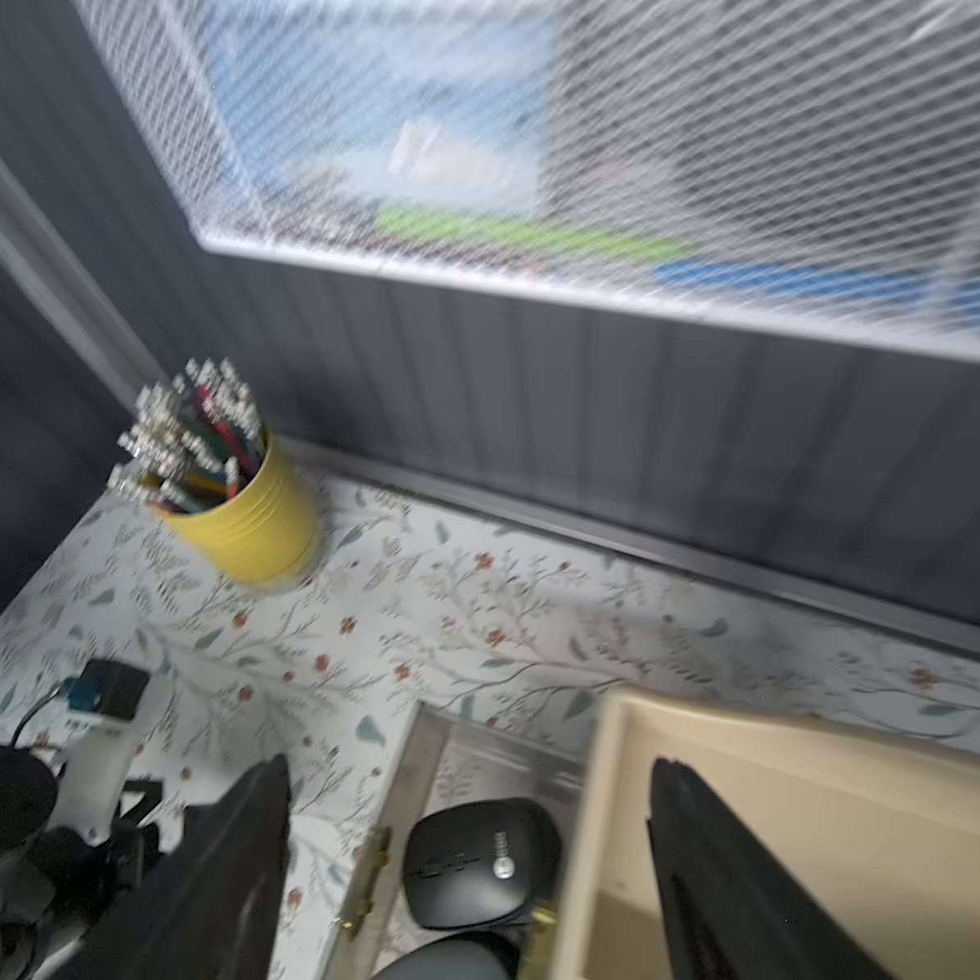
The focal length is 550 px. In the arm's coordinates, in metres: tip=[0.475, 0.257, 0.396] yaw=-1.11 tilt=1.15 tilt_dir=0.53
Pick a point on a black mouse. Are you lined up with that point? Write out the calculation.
Black mouse: pixel (477, 861)
Spot straight below the gripper: (555, 921)
Error right in the picture ≈ -0.038 m
Error up in the picture ≈ 0.021 m
Picture right, in the arm's axes = (cos(yaw), sin(yaw)) = (cos(-1.11), sin(-1.11)) = (0.445, -0.896)
Picture up, in the arm's axes = (-sin(yaw), cos(yaw)) = (0.896, 0.445)
Move = error right · picture right + error up · picture up = -0.038 · (0.445, -0.896) + 0.021 · (0.896, 0.445) = (0.002, 0.043) m
Goal = tip + move = (0.475, 0.257) + (0.002, 0.043) = (0.477, 0.300) m
Distance to move = √(0.002² + 0.043²) = 0.043 m
Lined up (within 0.02 m)? 0.043 ≥ 0.02, so no
